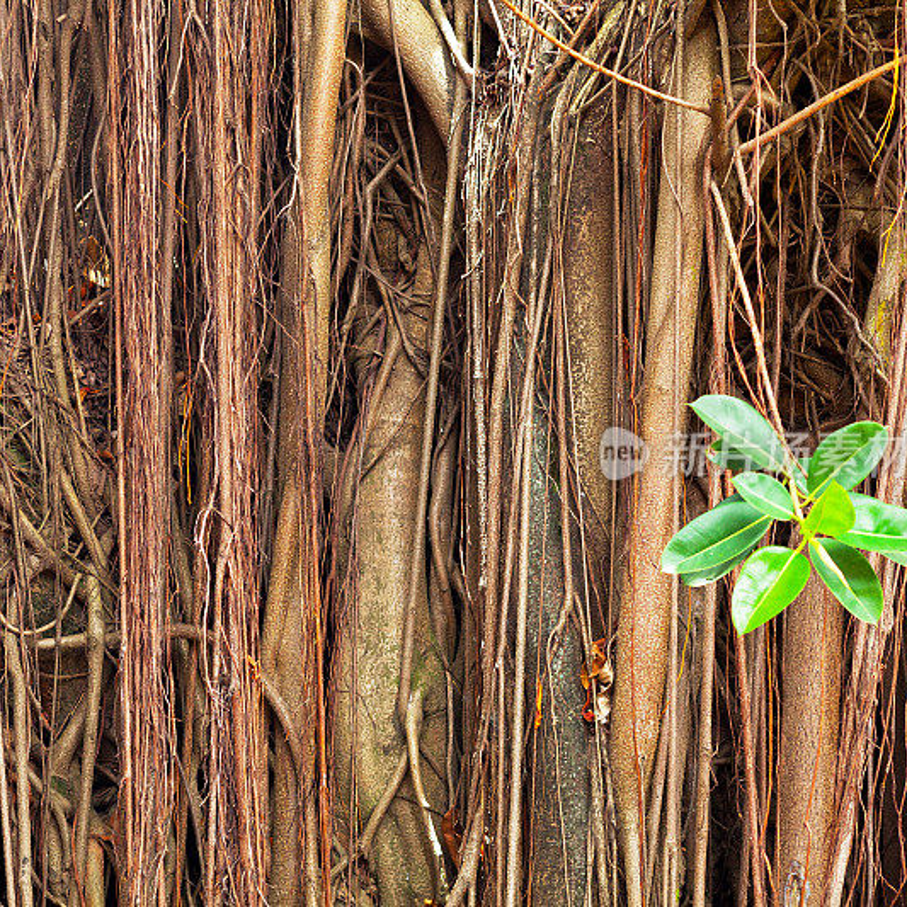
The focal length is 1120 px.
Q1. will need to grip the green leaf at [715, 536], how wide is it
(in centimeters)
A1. approximately 5.8cm

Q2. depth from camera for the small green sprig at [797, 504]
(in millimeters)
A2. approximately 1182mm

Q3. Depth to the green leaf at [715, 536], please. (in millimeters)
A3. approximately 1248mm

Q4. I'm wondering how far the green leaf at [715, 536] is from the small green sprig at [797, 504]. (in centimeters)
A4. approximately 9.8cm

